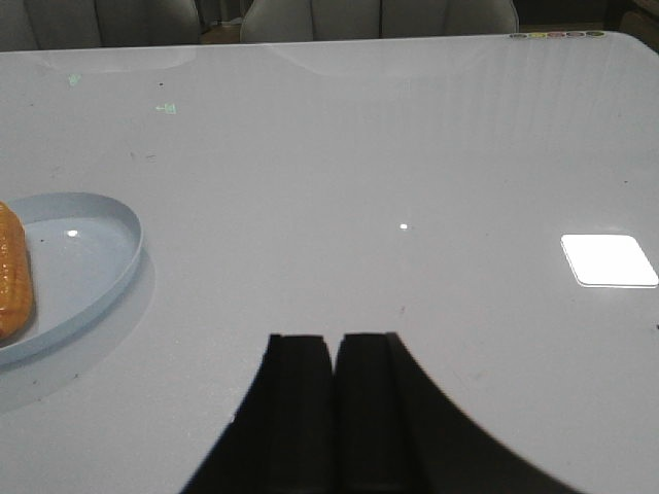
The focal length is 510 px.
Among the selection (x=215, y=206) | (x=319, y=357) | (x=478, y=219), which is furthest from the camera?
(x=215, y=206)

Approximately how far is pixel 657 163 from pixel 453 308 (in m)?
0.273

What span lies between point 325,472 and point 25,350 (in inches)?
11.85

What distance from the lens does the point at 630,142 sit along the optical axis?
0.488 m

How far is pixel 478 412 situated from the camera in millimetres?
267

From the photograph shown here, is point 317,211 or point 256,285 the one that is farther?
point 317,211

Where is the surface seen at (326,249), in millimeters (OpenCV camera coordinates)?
(1, 11, 383)

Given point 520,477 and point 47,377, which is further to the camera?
point 47,377

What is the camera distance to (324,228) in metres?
0.405

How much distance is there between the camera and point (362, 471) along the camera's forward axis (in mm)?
72

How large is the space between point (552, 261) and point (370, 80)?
388mm

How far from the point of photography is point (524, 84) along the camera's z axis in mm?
622

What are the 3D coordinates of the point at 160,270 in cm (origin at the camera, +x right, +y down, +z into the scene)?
(-12.2, 2.6, 37.5)

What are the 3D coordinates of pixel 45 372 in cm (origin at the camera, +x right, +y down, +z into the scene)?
(-16.7, 8.2, 30.5)

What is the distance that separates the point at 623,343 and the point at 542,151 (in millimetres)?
237

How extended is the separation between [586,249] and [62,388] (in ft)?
1.161

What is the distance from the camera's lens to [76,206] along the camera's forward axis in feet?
1.423

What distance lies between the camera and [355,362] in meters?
0.095

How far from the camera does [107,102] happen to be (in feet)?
2.119

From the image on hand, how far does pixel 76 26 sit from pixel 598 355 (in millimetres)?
1178

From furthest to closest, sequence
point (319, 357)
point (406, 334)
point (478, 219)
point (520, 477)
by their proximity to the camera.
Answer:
point (478, 219) > point (406, 334) > point (319, 357) > point (520, 477)

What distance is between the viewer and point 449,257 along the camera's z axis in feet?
1.203

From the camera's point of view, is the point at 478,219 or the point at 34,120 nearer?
the point at 478,219
